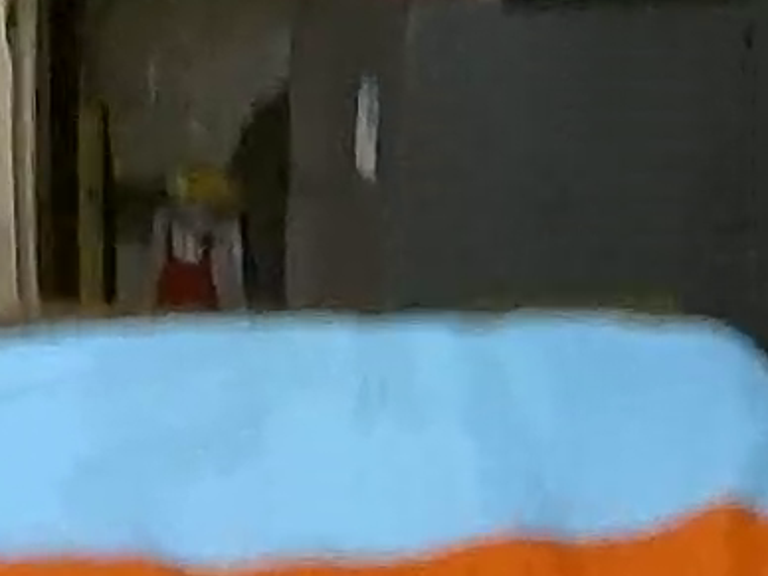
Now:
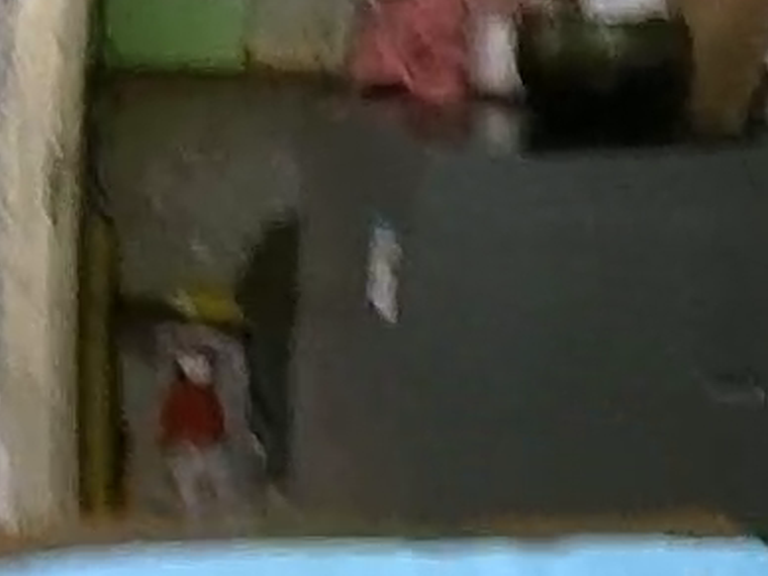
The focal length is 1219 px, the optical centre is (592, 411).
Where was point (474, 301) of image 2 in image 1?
[457, 154]
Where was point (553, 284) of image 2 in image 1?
[537, 135]
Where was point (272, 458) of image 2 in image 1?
hidden
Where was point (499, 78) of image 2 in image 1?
out of view
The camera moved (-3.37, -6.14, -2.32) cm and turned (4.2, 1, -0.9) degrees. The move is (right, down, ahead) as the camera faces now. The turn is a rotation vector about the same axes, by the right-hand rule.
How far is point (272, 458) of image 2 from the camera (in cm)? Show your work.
In image 1: hidden, so can't triangulate
Depth ~ 182.9 cm
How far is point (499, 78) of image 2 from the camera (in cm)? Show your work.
In image 1: out of view, so can't triangulate
Depth ~ 152.6 cm
